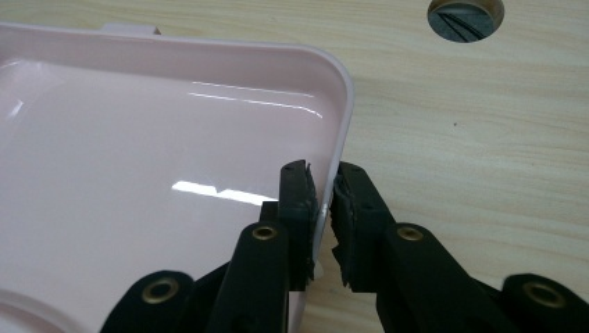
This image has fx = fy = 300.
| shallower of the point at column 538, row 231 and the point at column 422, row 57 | The point at column 538, row 231 |
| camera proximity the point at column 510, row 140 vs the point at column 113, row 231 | The point at column 113, row 231 |
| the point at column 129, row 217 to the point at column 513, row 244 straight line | 21.4 cm |
